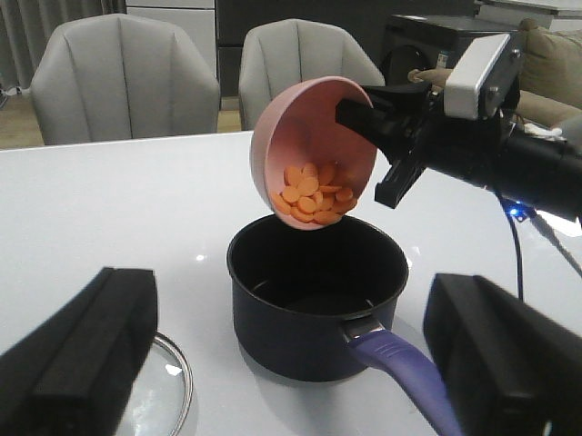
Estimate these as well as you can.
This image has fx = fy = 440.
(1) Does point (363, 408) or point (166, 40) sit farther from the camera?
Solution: point (166, 40)
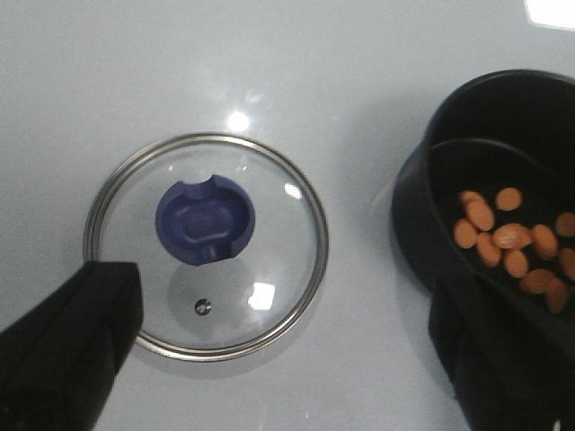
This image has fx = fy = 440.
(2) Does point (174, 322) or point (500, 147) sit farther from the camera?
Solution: point (500, 147)
